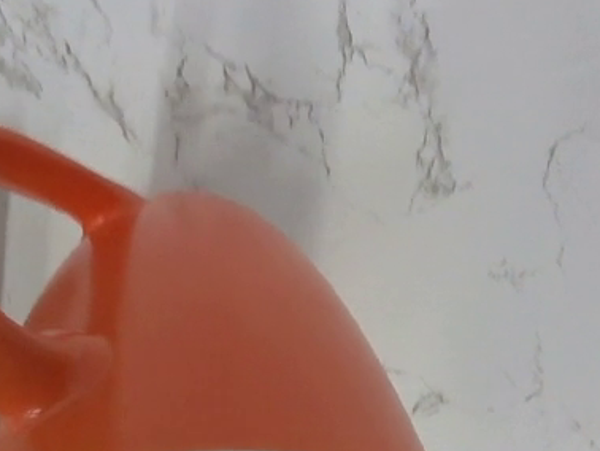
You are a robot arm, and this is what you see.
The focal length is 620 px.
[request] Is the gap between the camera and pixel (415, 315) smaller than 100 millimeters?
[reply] no
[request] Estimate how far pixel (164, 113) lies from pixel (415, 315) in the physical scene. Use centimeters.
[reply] approximately 10.0 centimeters
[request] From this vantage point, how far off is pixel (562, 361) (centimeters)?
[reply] approximately 21.8 centimeters
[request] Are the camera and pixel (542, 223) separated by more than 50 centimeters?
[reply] no
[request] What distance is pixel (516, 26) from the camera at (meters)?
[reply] approximately 0.203 meters
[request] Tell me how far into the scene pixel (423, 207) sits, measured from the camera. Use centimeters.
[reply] approximately 20.0 centimeters
